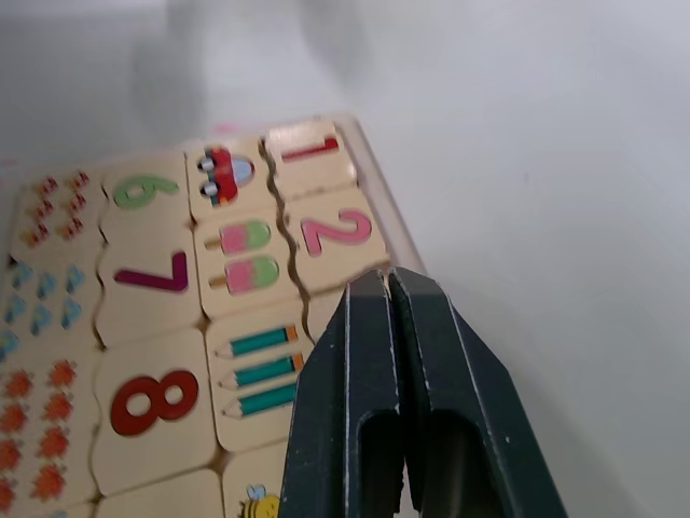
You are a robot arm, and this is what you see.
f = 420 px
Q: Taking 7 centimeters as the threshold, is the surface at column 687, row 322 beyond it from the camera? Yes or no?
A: Yes
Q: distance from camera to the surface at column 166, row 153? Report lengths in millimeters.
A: Roughly 157 millimeters
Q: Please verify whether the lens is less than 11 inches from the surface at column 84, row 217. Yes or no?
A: Yes
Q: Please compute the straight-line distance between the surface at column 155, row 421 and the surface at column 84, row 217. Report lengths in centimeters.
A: Roughly 7.7 centimeters
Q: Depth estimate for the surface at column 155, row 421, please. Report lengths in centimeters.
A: Roughly 10.2 centimeters
